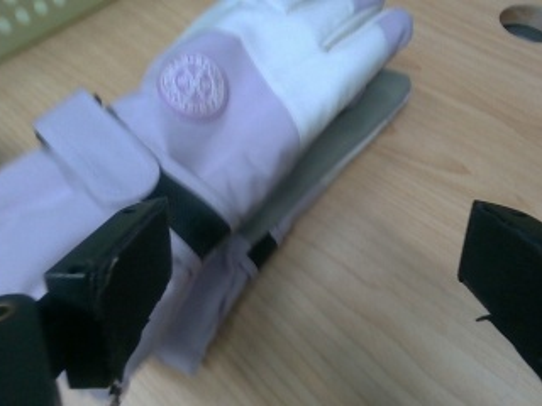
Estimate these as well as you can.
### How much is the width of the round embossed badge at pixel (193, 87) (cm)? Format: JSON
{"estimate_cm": 2.9}

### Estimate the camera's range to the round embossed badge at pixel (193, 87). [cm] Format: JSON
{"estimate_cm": 15.4}

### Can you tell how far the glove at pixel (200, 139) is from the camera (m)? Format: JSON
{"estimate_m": 0.150}

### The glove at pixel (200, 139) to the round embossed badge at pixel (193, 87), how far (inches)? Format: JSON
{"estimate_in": 0.9}

